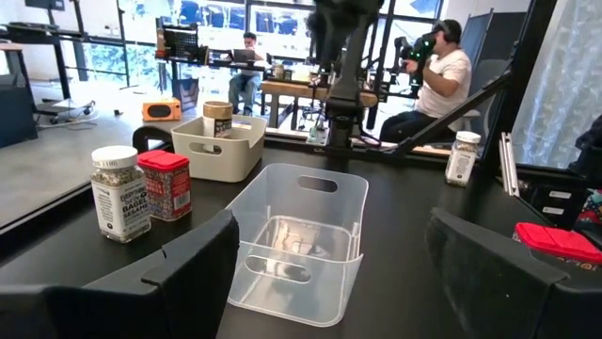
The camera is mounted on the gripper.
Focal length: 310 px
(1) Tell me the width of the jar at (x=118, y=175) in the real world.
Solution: Approximately 6.2 cm.
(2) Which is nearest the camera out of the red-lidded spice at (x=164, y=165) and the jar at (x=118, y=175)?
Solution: The jar.
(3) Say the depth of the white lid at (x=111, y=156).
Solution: Approximately 34.8 cm.
